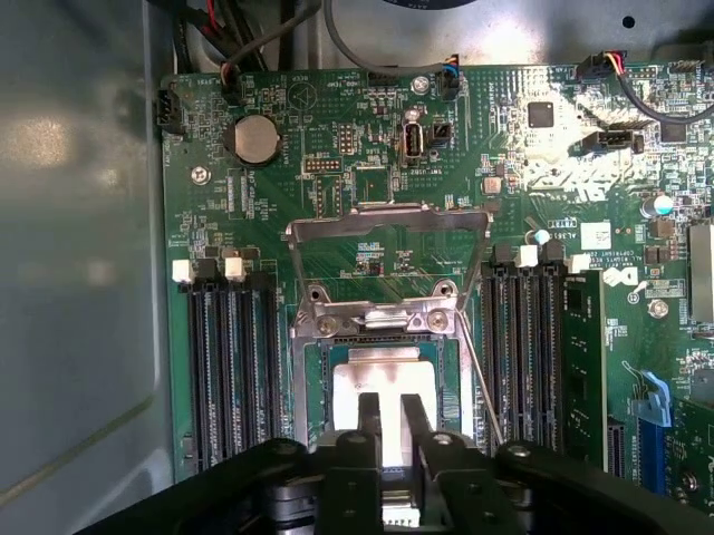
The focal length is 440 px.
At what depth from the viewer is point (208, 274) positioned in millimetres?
169

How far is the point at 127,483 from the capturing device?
0.156 metres

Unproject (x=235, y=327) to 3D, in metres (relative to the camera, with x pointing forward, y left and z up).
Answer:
(0.185, 0.051, -0.023)

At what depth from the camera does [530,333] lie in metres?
0.185

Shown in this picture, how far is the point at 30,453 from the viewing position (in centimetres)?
10.9

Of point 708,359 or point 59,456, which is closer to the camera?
point 59,456

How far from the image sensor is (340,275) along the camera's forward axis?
18.8cm

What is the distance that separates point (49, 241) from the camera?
0.390 ft

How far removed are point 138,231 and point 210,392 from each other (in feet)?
0.239

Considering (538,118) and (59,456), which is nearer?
(59,456)

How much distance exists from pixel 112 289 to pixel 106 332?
0.015 metres

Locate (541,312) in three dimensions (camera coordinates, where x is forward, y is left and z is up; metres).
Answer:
(0.185, -0.078, -0.017)

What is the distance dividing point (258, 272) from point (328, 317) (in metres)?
0.035

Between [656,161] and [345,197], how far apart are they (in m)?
0.137

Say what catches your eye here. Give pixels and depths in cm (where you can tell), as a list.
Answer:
- cpu (388, 389): 18.0 cm
- motherboard (334, 145): 18.8 cm
- load plate (386, 219)
- open socket (307, 373): 18.6 cm

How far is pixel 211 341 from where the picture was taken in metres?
0.186

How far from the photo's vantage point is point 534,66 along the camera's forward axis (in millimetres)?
188
